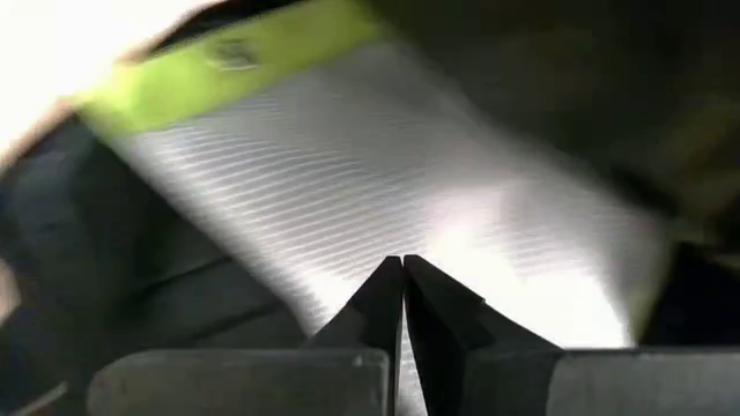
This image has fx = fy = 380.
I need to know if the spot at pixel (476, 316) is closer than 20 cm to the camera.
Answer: yep
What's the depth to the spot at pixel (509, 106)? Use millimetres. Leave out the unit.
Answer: 185
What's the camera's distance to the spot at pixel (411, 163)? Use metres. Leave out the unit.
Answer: 0.168
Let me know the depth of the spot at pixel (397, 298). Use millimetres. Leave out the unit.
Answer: 76
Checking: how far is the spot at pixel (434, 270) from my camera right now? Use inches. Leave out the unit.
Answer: 3.6
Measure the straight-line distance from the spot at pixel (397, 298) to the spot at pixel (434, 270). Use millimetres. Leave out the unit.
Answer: 18
